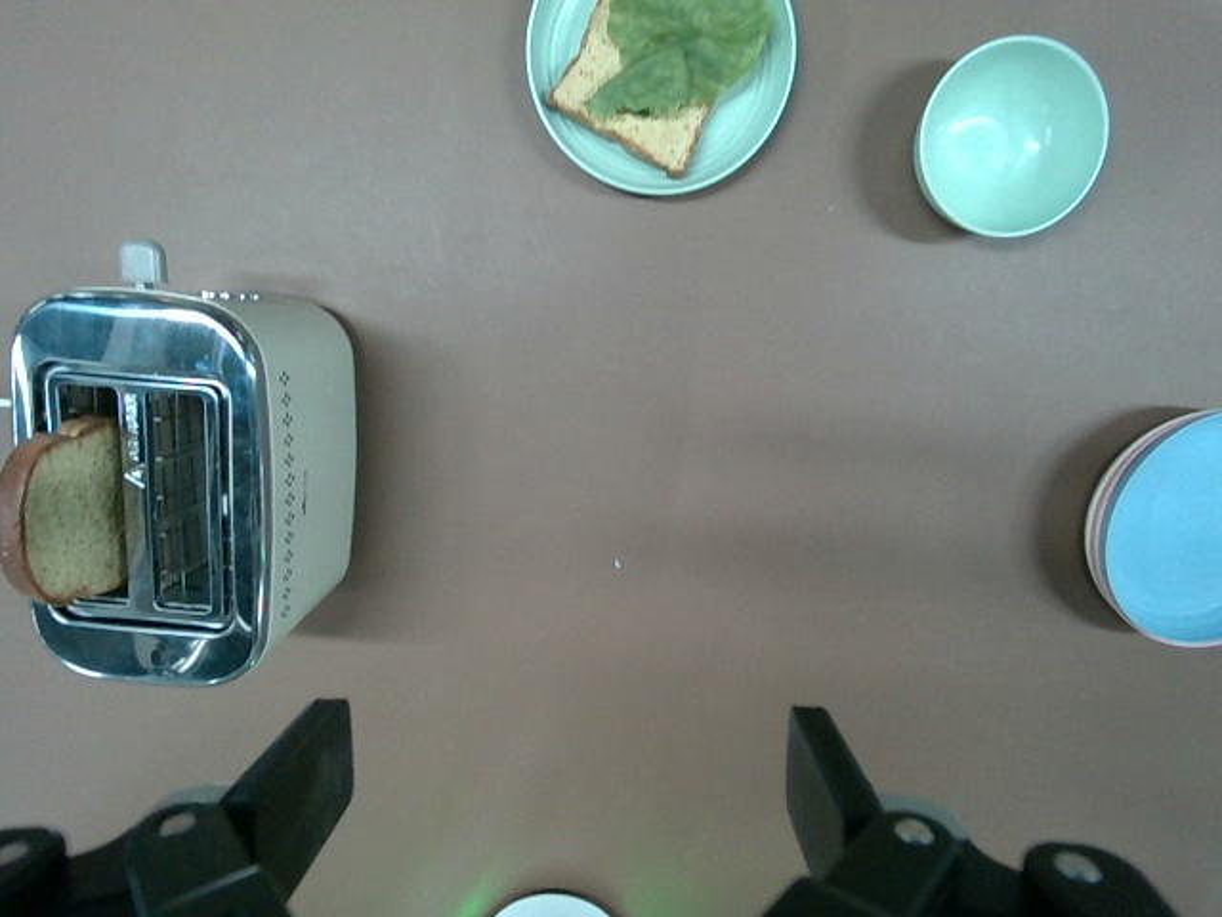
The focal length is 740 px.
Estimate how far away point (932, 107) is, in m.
0.54
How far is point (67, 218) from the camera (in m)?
0.58
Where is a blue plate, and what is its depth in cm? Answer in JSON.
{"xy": [1156, 511], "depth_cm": 59.2}
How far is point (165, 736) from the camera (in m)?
0.67
